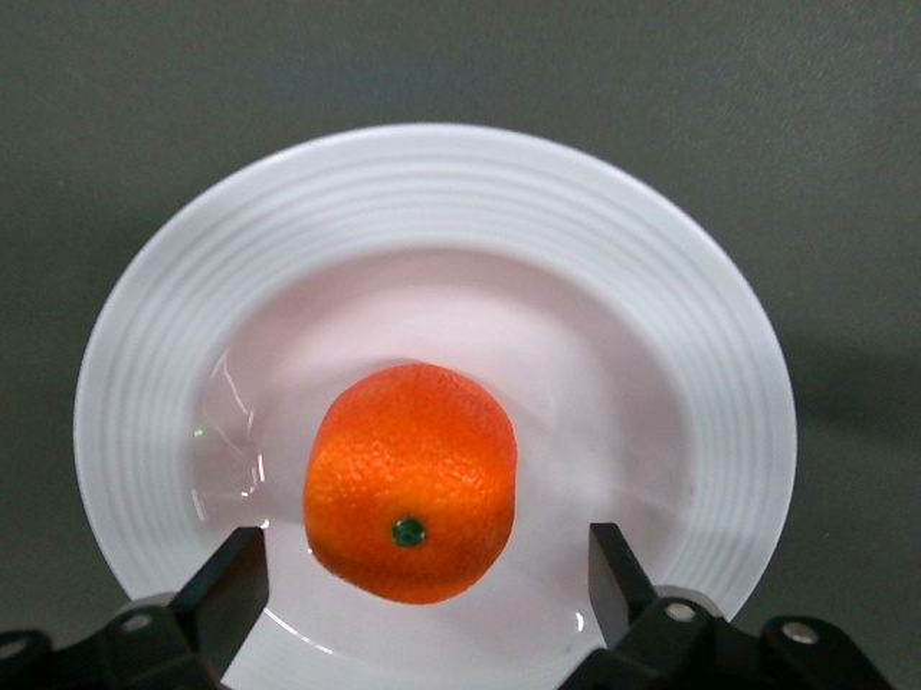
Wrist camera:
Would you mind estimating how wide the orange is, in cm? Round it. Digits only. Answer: 6
